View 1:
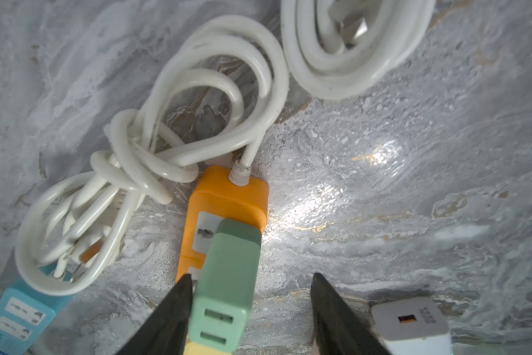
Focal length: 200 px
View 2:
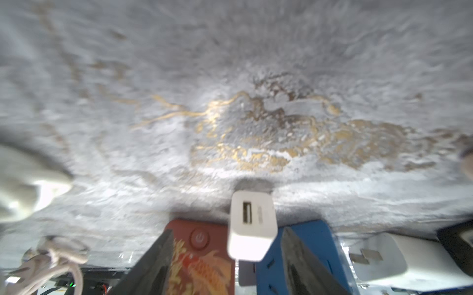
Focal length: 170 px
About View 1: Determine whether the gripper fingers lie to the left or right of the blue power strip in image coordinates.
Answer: right
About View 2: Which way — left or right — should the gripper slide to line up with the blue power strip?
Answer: right
